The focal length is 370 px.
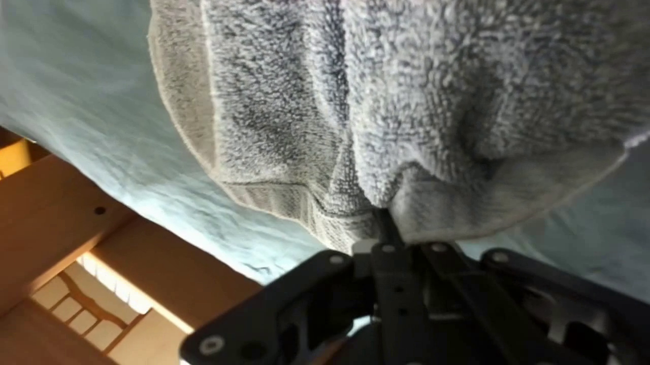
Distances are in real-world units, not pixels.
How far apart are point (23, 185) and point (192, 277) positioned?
0.229m

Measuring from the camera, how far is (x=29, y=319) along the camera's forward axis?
0.397 metres

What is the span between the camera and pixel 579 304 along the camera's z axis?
3.89 inches

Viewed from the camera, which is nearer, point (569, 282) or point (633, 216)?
point (569, 282)

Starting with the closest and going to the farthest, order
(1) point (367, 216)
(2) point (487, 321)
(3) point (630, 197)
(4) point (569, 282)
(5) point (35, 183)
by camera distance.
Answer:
(2) point (487, 321)
(4) point (569, 282)
(1) point (367, 216)
(3) point (630, 197)
(5) point (35, 183)

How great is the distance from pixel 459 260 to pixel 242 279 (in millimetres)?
445

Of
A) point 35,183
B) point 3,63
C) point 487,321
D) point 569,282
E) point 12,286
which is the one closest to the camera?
point 487,321

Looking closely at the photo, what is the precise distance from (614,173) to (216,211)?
1.028 feet

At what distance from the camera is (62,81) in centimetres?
30.6

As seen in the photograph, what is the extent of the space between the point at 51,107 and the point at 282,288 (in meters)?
0.331

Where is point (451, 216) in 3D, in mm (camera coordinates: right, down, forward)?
(48, 12, 144)

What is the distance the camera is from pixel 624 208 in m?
0.251

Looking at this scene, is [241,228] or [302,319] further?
[241,228]

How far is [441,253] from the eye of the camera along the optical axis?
125 mm

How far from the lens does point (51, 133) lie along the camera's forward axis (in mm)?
350

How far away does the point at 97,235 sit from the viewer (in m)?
0.457

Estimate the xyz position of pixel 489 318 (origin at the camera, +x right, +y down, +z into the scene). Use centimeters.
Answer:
(3.8, 3.1, 8.7)

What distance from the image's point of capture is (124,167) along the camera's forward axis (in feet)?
1.128

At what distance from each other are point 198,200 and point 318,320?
0.258 meters

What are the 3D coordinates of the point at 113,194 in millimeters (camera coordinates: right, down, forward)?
(-222, 10, 386)

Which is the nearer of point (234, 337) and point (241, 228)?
point (234, 337)

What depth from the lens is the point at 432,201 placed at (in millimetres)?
144

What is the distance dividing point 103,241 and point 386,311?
1.612 feet
